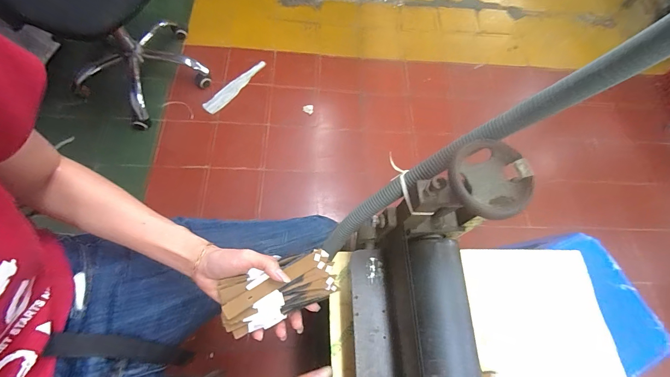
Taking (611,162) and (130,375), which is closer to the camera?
(130,375)

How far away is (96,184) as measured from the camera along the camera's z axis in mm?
366

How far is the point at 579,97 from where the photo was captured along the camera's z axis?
25.3 cm

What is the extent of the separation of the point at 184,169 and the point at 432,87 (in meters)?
1.085

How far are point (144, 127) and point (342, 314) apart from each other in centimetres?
102.9

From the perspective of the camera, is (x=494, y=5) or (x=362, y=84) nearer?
(x=362, y=84)

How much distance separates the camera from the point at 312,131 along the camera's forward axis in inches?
48.95

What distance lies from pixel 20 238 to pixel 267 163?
93.1 centimetres

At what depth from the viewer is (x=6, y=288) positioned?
0.232m

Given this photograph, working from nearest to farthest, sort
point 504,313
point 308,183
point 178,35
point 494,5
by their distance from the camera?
point 504,313
point 308,183
point 178,35
point 494,5

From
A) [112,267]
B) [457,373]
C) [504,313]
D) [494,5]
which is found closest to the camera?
[457,373]

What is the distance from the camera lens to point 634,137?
1.263 meters

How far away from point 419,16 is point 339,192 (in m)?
0.963

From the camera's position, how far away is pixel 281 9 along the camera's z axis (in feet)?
4.665

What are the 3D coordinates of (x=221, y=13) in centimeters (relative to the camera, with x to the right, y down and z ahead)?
(-53.3, -82.1, 146.3)

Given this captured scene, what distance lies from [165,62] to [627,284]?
1496 mm

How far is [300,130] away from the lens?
48.72 inches

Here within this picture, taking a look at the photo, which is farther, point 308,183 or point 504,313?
point 308,183

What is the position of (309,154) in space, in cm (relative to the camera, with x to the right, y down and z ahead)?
(-10.1, -13.3, 120.9)

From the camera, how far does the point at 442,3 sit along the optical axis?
1497 millimetres

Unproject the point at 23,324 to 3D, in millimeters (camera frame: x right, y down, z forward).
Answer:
(-285, 125, 285)

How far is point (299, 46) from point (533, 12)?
3.683 ft

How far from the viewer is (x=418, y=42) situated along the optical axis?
57.39 inches
